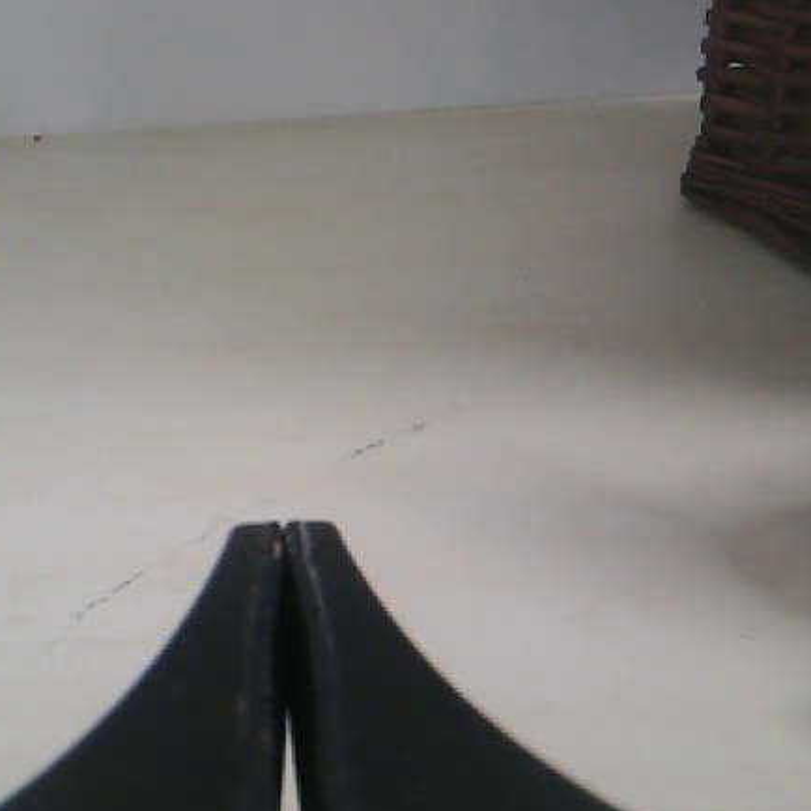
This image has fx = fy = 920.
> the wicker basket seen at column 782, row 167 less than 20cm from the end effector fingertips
No.
